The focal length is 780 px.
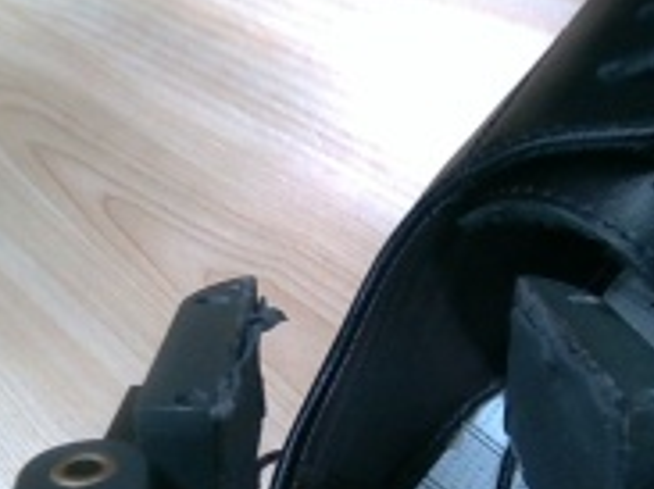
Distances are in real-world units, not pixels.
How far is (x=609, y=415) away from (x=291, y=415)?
16.3 centimetres

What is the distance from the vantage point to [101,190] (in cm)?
29.3

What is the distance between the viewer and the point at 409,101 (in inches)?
9.79

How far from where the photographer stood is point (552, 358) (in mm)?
88

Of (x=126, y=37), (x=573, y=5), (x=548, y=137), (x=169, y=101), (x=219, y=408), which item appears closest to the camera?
(x=219, y=408)

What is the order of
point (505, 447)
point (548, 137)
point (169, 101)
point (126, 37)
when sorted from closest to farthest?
1. point (548, 137)
2. point (505, 447)
3. point (169, 101)
4. point (126, 37)

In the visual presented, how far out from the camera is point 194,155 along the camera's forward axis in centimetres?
27.9

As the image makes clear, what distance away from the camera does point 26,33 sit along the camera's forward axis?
342 millimetres

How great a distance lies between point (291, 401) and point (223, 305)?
0.139 meters

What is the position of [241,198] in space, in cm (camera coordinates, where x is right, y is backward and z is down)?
(-2.9, -26.4, -1.5)

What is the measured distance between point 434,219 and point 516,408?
0.029 metres

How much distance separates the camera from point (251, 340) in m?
0.090

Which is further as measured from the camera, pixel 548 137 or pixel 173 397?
pixel 548 137

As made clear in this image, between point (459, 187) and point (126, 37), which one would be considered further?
point (126, 37)

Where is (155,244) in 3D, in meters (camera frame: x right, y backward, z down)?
(-0.060, -0.273, 0.000)

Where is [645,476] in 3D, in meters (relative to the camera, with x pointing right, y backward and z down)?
(0.030, -0.072, 0.022)

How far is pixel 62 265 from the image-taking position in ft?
0.948

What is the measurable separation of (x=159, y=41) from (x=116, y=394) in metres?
0.137

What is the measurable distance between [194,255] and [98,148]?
69mm

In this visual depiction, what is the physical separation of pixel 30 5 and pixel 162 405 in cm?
32.1

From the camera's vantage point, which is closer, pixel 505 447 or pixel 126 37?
pixel 505 447

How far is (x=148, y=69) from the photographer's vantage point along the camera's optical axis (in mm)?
303

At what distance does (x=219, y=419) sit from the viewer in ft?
0.242
